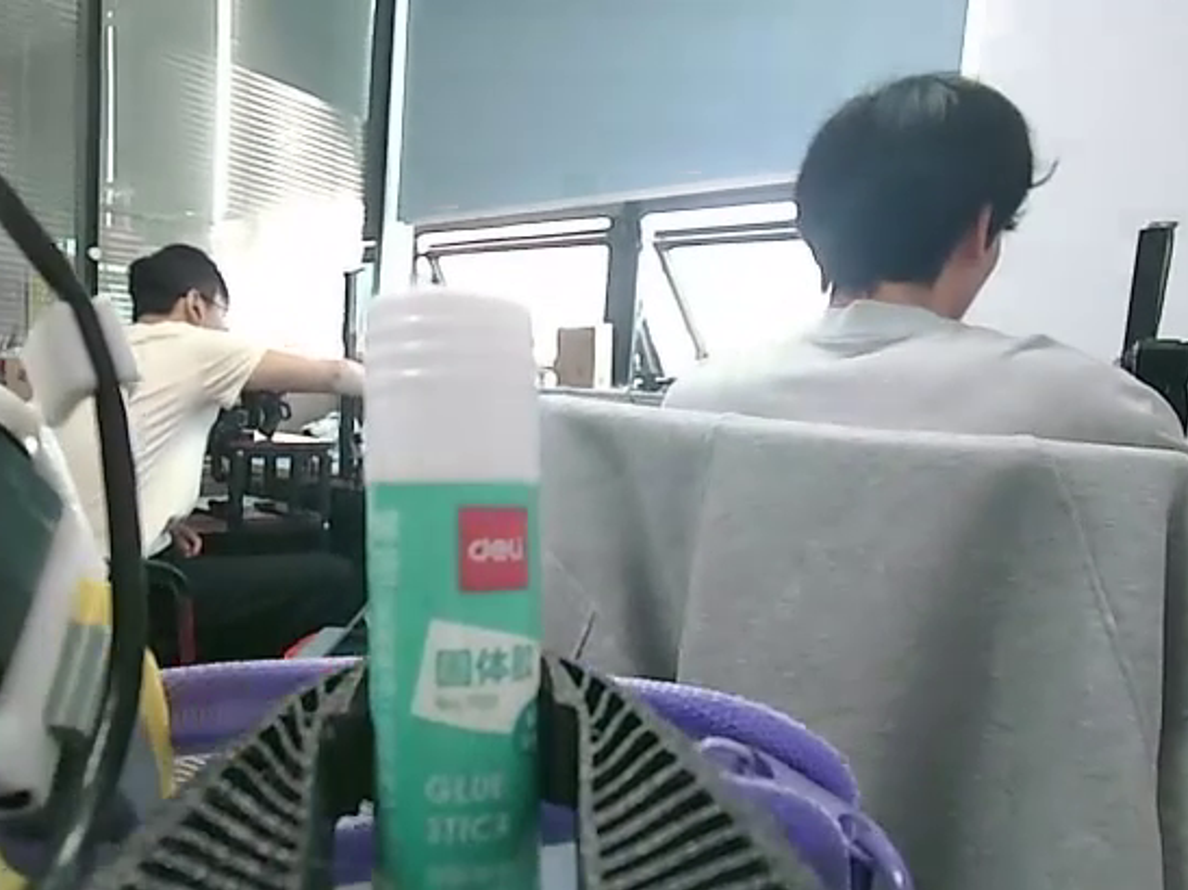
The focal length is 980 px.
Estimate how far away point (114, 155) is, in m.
3.271
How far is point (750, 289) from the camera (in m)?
2.807
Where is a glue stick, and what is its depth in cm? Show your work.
Pixel: (452, 467)
Endpoints: (371, 665), (538, 665)
Apparent size = 538 - 371 = 167 px
True size ≈ 2.1 cm
Distance = focal length · true size / apparent size = 980 · 2.1 / 167 = 12.3 cm
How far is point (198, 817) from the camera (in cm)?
10.0
